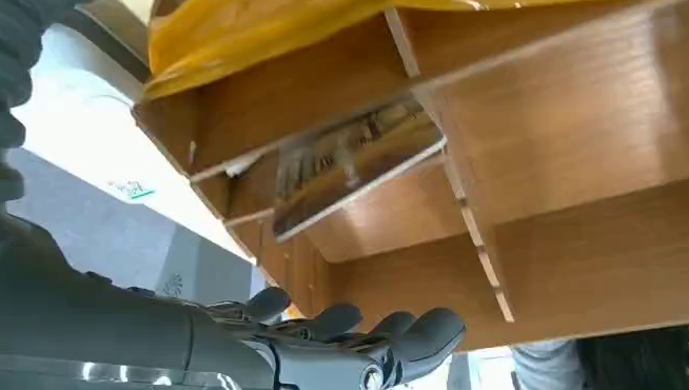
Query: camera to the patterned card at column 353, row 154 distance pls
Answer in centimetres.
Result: 14.3 cm
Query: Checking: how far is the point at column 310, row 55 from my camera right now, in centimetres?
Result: 17.9 cm
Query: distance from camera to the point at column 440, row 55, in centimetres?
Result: 14.7 cm
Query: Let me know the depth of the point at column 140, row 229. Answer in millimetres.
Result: 1921 mm
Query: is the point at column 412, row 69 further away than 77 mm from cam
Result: Yes
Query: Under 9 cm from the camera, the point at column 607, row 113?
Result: No
